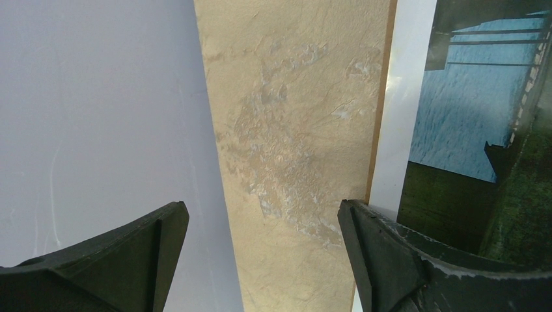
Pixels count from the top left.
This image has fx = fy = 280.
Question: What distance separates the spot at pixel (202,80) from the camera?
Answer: Maybe 26.9cm.

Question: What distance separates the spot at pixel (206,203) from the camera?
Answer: Maybe 28.3cm.

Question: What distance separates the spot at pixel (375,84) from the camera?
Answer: Maybe 12.9cm.

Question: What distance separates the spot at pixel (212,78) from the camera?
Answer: Maybe 22.7cm.

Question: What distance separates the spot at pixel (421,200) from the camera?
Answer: Maybe 12.1cm.

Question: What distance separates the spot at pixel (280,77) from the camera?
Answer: Maybe 17.2cm.

